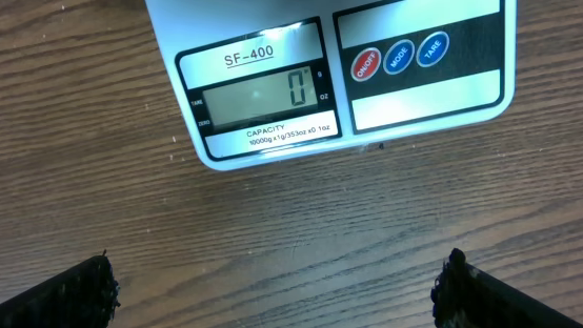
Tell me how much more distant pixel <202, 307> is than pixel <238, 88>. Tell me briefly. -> 63 mm behind.
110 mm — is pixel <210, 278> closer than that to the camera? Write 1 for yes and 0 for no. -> 0
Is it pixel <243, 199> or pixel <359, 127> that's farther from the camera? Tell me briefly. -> Pixel <243, 199>, I'd say.
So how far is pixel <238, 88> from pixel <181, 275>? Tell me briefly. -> About 128 mm apart.
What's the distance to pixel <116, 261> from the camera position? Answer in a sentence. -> Pixel <116, 261> sits about 216 mm away.
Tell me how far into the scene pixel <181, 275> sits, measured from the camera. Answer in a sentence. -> I'd estimate 215 mm.
